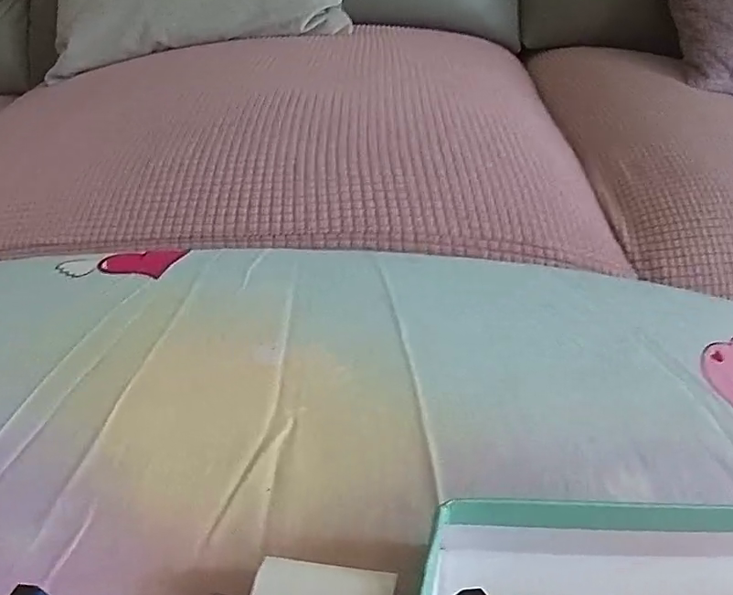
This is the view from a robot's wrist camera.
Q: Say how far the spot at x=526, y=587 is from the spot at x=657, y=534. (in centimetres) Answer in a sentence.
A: The spot at x=526, y=587 and the spot at x=657, y=534 sit about 4.9 cm from each other.
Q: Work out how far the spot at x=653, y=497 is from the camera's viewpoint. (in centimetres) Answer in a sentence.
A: Along the camera's viewing axis, the spot at x=653, y=497 is 18.4 cm out.
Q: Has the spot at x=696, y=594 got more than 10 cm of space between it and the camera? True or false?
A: true
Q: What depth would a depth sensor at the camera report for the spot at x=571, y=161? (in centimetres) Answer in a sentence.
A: The spot at x=571, y=161 lies at roughly 44.3 cm from the camera.
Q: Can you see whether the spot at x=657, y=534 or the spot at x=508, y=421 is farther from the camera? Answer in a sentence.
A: Depth comparison of the spot at x=657, y=534 and the spot at x=508, y=421: the farther is the spot at x=508, y=421.
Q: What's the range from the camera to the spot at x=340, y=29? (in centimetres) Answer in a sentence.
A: The camera sees the spot at x=340, y=29 at a depth of 64.3 cm.
